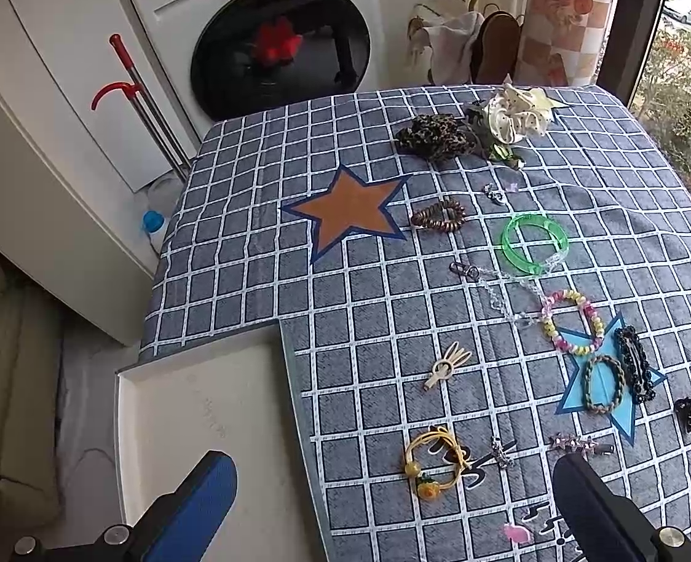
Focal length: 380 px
Question: Tell me which of the surface at column 208, row 208 and the surface at column 653, row 489 sits nearer to the lens.
Answer: the surface at column 653, row 489

Question: Under 0.2 meters from the camera, the surface at column 666, row 398?
Answer: no

Question: How far is it from the surface at column 208, row 208 over to the surface at column 419, row 377 (metres)?
Answer: 0.382 meters

